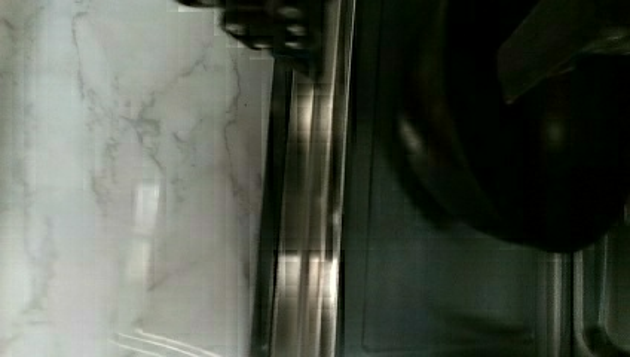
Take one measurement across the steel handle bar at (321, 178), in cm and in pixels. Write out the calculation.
Real span ≈ 3.0 cm
Endpoints: (284, 176), (344, 180)
Span in pixels = √((344 - 284)² + (180 - 176)²) = 60 px
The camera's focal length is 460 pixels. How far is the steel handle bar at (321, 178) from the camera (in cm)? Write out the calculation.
Depth = focal length × real span / span in pixels = 460 × 3.0 / 60 = 23.0 cm
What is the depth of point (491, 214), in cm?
21.6
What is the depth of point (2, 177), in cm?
19.9
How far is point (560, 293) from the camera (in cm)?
33.3
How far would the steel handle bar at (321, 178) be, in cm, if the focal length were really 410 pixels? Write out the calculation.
Depth = focal length × real span / span in pixels = 410 × 3.0 / 60 = 20.5 cm
